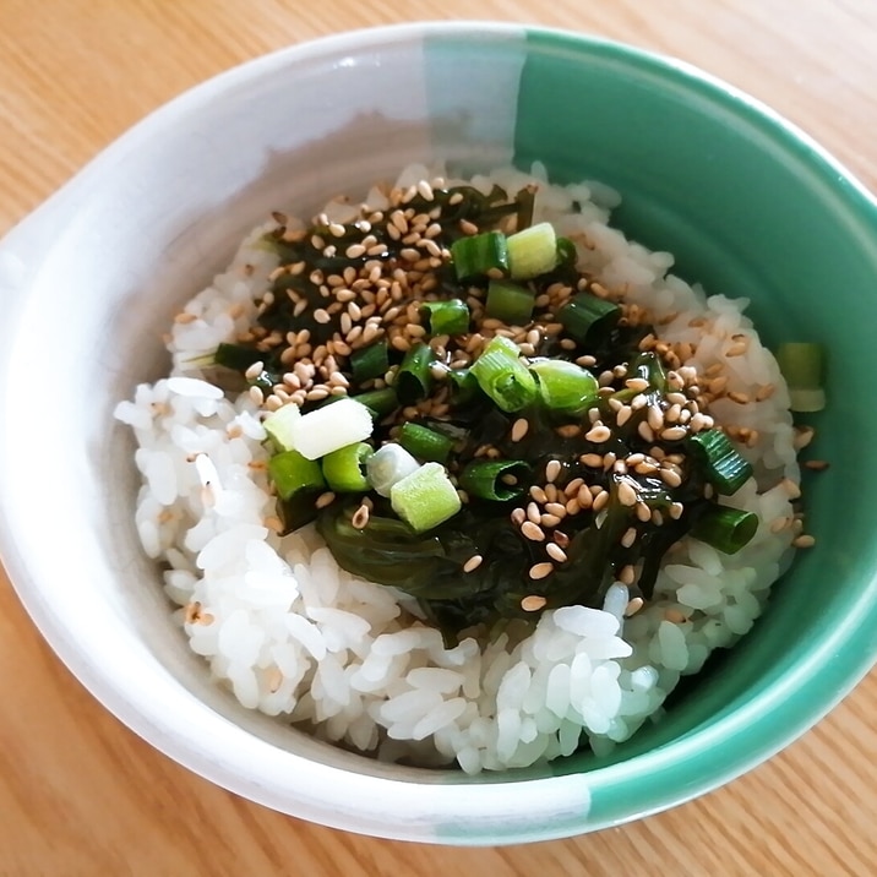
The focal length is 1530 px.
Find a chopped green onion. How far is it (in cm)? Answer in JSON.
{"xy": [331, 428], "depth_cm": 22.6}
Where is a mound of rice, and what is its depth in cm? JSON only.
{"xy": [371, 628], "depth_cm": 22.7}
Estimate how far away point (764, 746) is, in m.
0.188
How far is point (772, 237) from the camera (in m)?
0.238
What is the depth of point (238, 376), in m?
0.252
